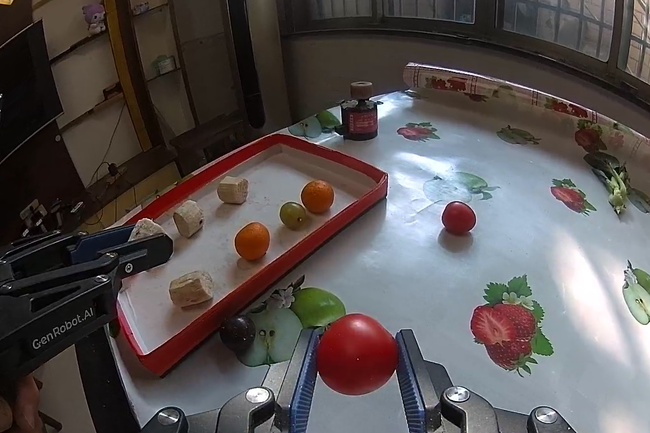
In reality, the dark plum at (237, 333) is 2.6 centimetres wide.
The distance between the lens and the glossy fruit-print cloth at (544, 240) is 28.2 centimetres.
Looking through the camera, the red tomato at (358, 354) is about 10.7 centimetres away.
